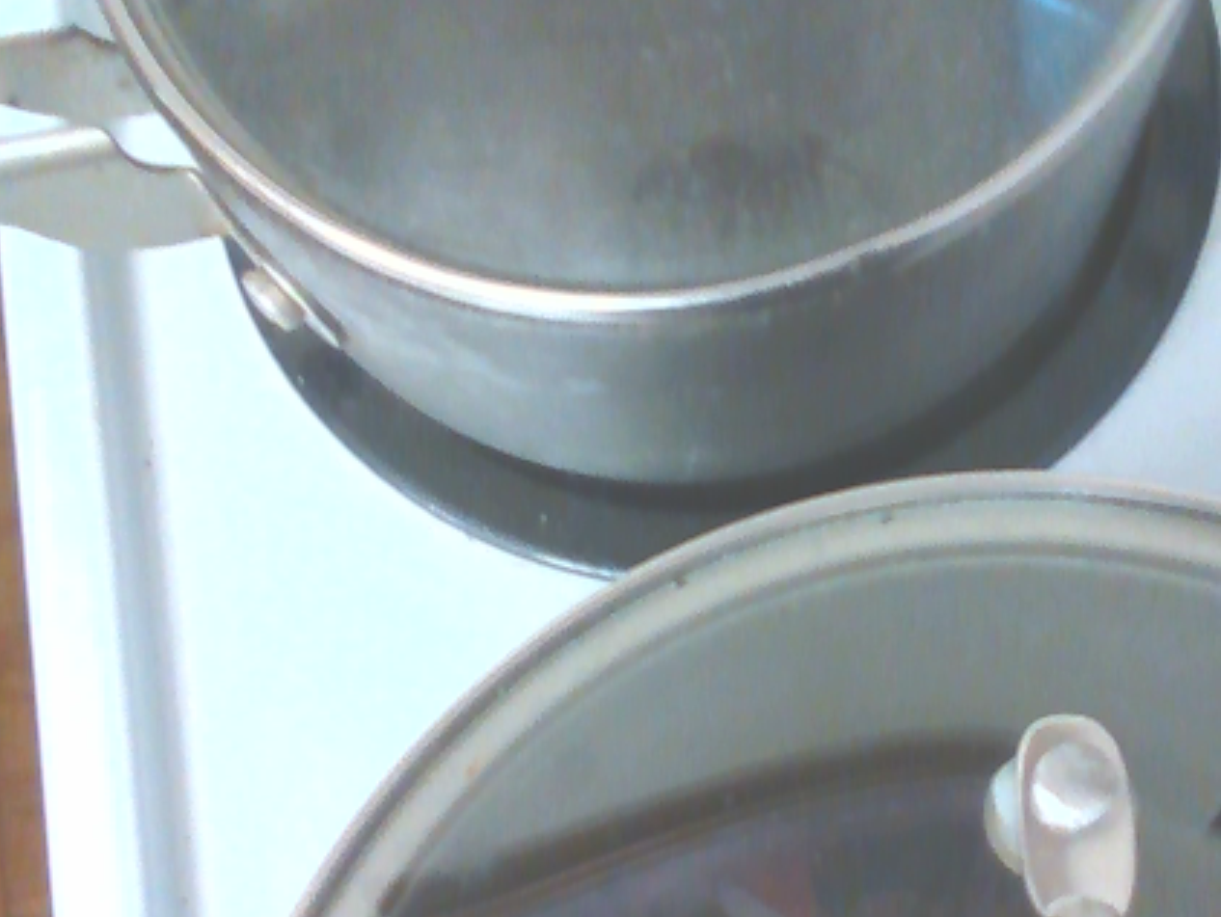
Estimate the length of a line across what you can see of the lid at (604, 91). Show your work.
Physical size ≈ 13.0 cm
Opposite edges: (160, 91), (1089, 91)
Size in pixels = 1089 - 160 = 929 px
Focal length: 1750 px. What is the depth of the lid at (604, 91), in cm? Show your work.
Depth = focal length · physical size / size in pixels = 1750 · 13.0 / 929 = 24.5 cm
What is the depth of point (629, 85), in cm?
26.0
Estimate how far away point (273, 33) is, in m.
0.26
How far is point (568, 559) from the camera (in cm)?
32.4
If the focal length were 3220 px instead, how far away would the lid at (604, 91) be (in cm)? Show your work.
Depth = focal length · physical size / size in pixels = 3220 · 13.0 / 929 = 45.1 cm
